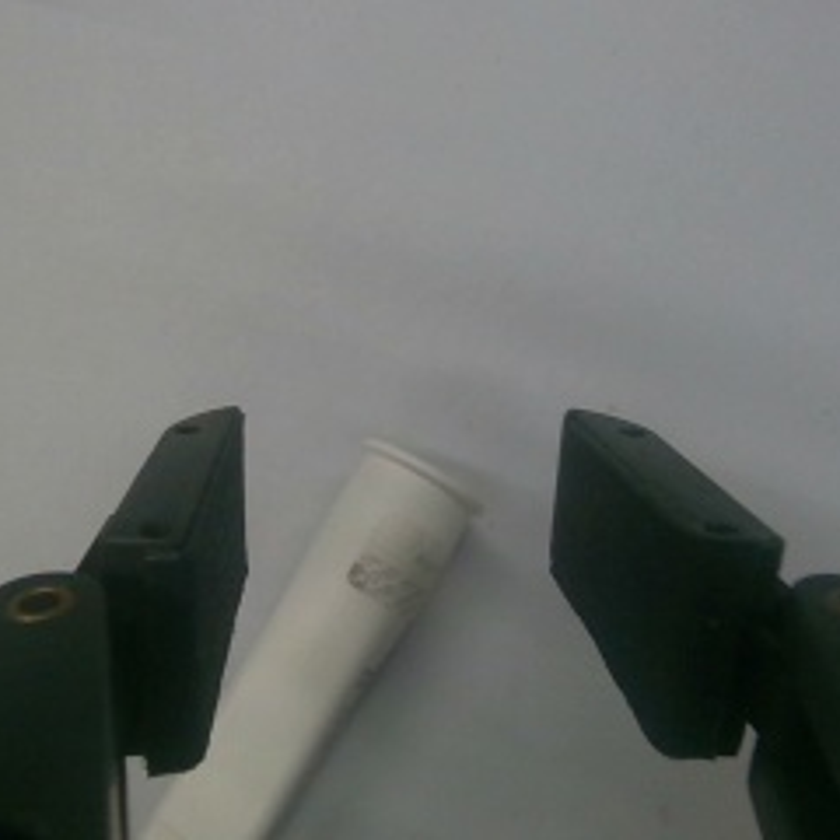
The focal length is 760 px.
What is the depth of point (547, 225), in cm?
17.6
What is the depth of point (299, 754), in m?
0.130
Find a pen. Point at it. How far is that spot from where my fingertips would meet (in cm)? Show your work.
Where the fingertips would meet: at (377, 463), depth ≈ 11.2 cm
Pen: at (330, 645), depth ≈ 13.2 cm
Forward = object depth - fingertip depth = 13.2 - 11.2 = 2.0 cm
Right of the fingertips ≈ -0.7 cm
Down from the fingertips ≈ 3.3 cm
Total distance = √(forward² + right² + down²) = √(2.0² + (-0.7)² + 3.3²) = 3.9 cm
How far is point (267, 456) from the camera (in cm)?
17.0
